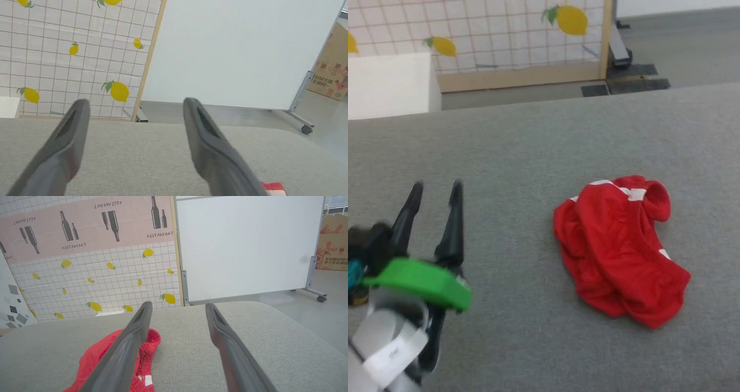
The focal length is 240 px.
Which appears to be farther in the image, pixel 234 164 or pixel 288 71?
pixel 288 71

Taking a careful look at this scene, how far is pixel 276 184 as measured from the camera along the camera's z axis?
1.080 feet

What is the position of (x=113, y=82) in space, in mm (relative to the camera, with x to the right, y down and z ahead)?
(-240, -65, 930)

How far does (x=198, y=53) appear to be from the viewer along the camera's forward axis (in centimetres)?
121.0

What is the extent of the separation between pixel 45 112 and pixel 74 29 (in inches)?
13.80

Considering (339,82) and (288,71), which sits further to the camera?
(339,82)

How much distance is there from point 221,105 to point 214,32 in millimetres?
442

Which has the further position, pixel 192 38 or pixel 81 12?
pixel 192 38

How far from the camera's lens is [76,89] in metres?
0.879

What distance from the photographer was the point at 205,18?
113.4 cm

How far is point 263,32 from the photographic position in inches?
52.08

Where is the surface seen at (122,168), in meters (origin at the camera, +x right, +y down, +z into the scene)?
(-0.075, 0.102, 0.343)

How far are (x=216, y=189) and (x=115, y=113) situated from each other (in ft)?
3.122

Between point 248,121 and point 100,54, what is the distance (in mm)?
1072

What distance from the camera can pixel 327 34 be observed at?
5.017ft

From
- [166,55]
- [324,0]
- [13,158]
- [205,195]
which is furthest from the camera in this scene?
[324,0]

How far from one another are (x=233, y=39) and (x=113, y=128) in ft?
3.215

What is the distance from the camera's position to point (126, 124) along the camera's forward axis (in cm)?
46.8

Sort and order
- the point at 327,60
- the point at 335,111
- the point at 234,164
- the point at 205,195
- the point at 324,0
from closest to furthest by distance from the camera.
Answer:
1. the point at 234,164
2. the point at 205,195
3. the point at 324,0
4. the point at 335,111
5. the point at 327,60

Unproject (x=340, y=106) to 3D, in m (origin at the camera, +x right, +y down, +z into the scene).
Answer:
(1.615, 0.080, 2.693)

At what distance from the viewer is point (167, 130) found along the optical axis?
493 millimetres

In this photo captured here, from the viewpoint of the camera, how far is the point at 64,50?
79.3 cm

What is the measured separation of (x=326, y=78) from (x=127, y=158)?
9.866 feet
